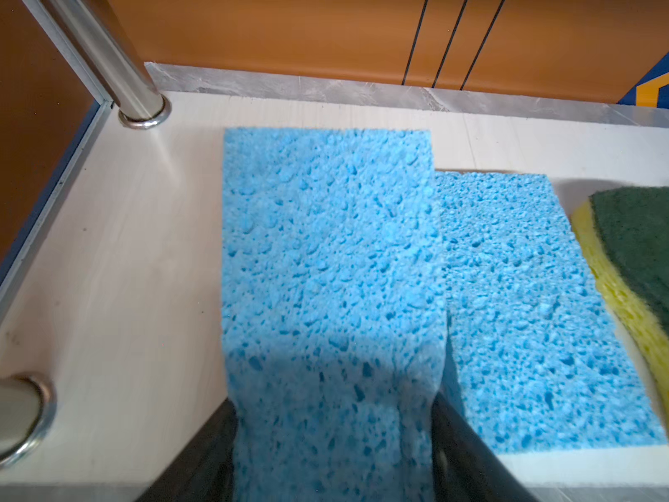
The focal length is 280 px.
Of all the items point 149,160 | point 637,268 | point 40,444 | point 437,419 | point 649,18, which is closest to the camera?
point 437,419

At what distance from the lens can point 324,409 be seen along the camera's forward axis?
3.30 inches

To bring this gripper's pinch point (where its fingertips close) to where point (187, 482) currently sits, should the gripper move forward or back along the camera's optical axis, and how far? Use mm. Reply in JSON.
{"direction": "back", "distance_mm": 34}

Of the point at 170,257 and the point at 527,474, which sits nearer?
the point at 527,474

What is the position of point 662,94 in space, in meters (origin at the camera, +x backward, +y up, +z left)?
(-0.340, 0.180, -0.403)

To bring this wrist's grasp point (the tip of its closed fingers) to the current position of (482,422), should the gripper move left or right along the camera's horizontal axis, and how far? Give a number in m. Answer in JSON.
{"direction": "right", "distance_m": 0.055}

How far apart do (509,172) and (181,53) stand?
13.78 inches

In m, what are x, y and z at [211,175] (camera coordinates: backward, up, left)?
(-0.163, 0.041, 0.071)

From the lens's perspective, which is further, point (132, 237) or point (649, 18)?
point (649, 18)

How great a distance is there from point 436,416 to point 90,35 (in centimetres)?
21.1

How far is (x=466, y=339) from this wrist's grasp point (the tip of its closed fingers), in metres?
0.06

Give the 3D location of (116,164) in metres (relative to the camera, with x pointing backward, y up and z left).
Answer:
(-0.162, 0.047, 0.126)

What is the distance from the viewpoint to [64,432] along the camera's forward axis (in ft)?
0.36

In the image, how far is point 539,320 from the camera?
122mm

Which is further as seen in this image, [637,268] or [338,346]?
[637,268]

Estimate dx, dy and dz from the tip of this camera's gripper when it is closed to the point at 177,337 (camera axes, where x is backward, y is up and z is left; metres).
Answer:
(-0.030, 0.013, 0.069)

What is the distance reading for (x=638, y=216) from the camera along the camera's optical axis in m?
0.14

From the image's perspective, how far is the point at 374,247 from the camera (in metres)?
0.09

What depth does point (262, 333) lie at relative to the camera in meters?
0.09

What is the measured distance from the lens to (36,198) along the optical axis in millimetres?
260

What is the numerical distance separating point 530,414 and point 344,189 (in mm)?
106

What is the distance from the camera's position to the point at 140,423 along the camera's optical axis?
111 millimetres

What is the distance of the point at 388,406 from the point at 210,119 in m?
0.18

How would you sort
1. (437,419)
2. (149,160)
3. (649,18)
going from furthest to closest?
(649,18) → (149,160) → (437,419)

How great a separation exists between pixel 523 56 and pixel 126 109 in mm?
384

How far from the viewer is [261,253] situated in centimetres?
9.3

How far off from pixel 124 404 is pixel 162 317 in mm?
33
